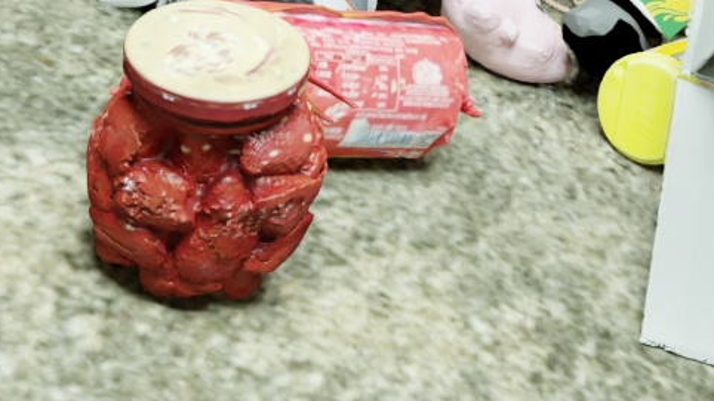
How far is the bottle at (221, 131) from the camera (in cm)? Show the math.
Edges: (206, 1), (206, 296)
Real span ~ 11.8 cm
Apparent span = 296 - 1 = 295 px
Focal length ~ 1360 px
Distance = focal length * real span / apparent span = 1360 * 11.8 / 295 = 54.4 cm
